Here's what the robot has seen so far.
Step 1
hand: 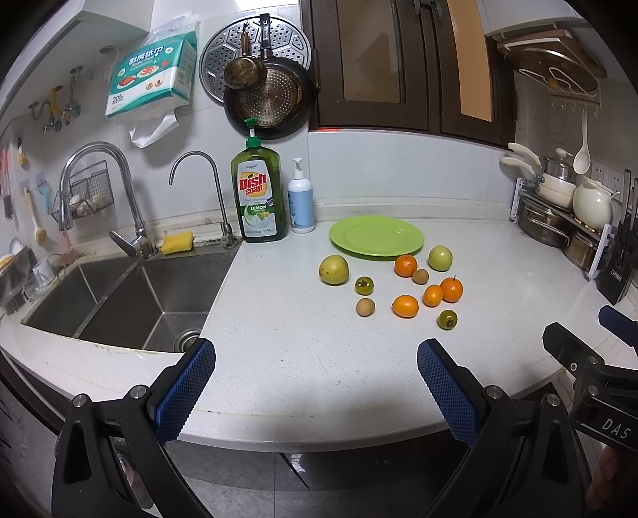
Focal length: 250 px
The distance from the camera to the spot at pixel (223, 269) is 60.9 cm.
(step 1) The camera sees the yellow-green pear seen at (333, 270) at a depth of 39.4 cm.
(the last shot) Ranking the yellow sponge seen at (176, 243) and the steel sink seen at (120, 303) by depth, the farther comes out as the yellow sponge.
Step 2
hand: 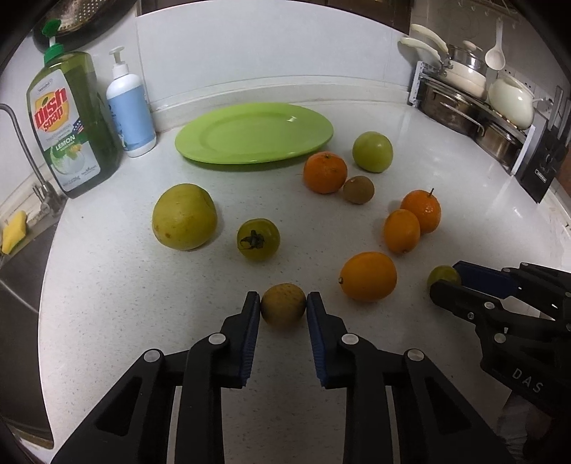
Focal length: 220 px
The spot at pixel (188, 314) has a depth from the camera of 13.0 cm.
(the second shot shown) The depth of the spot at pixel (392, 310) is 13.3 cm.
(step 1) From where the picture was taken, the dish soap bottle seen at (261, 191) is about 51.1 cm away.
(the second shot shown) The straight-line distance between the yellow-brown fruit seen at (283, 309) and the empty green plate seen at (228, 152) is 20.9 cm.
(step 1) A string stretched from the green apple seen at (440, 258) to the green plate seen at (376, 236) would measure 18.1 cm.
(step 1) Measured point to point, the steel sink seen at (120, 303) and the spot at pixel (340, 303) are 56.2 cm apart.
